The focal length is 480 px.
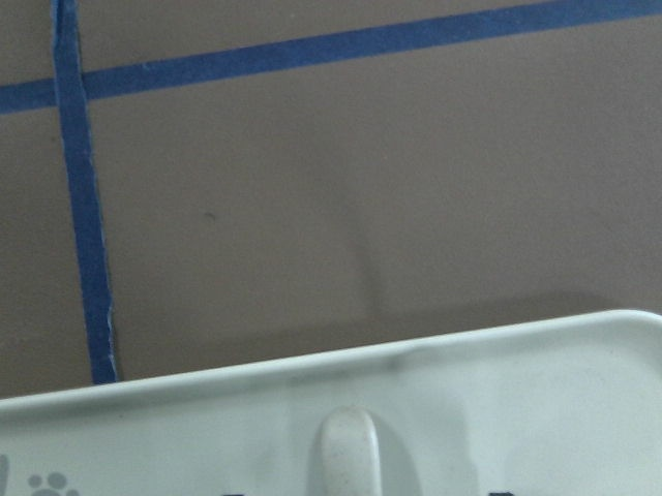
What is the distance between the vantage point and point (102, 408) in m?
0.15

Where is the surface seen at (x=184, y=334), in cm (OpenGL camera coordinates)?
(-4.9, -2.8, -16.0)

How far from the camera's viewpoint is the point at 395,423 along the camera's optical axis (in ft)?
0.51

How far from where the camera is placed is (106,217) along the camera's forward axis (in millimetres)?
162

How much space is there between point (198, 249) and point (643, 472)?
164 millimetres

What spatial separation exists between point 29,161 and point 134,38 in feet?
0.18

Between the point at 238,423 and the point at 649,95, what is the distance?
0.18m

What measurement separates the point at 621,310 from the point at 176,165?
0.15 metres

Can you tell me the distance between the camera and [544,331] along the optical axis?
0.508ft

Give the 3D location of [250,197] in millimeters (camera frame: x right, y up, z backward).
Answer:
(-27, 18, -163)

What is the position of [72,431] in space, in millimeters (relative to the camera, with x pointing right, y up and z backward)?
(-83, -58, -154)

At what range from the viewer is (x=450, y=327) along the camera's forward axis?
161 millimetres

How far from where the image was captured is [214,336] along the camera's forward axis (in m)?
0.16

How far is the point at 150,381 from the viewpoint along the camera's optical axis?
0.506 ft

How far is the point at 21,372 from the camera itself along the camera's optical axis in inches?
6.28

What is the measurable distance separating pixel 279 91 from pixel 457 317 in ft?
0.32

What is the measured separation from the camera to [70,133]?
0.536 feet

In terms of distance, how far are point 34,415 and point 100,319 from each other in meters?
0.04
